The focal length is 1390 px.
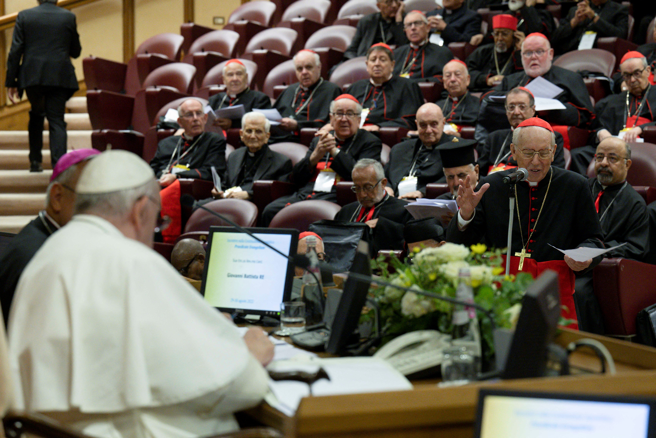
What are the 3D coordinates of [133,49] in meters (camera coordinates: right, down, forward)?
(-2.46, -2.15, 17.61)

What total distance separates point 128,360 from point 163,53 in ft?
43.2

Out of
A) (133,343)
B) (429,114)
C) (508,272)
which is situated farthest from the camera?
(429,114)

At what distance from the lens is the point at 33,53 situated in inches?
462

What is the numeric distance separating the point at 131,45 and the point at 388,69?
23.0 ft

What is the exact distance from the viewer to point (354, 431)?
236 cm

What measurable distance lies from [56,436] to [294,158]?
28.1ft

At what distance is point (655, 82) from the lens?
1043cm

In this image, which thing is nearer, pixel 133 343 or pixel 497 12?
pixel 133 343

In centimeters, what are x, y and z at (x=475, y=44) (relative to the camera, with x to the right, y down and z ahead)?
(136, -161, 1277)

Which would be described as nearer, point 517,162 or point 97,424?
point 97,424

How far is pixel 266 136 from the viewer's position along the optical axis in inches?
428

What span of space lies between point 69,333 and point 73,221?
35 centimetres

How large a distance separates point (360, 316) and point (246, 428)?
68 cm

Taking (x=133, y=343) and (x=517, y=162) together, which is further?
(x=517, y=162)

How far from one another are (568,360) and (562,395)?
19.0 inches

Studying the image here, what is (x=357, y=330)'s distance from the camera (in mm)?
3773

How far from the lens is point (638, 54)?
959 centimetres

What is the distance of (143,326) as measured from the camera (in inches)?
105

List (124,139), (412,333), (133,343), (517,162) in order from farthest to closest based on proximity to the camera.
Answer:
(124,139)
(517,162)
(412,333)
(133,343)

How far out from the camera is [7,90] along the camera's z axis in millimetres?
13914

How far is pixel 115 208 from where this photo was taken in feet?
9.86

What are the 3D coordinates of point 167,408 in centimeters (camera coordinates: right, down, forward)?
(-32, 38, 279)
